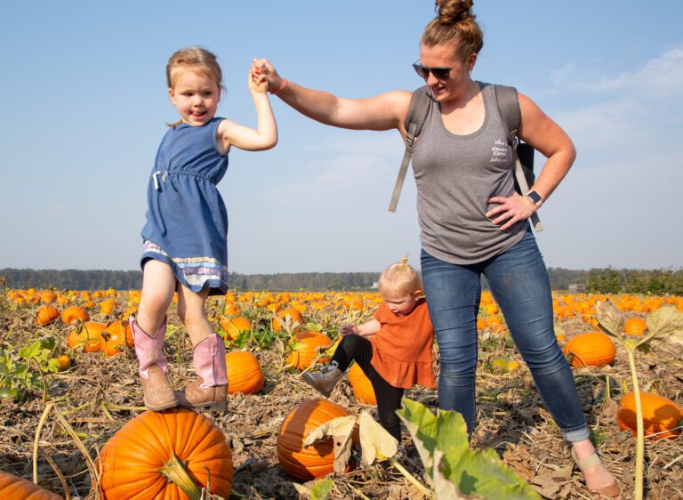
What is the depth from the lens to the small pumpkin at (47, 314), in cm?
709.0
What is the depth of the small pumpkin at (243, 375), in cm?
437.5
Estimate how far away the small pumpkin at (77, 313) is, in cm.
693.0
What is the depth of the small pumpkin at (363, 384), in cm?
433.6
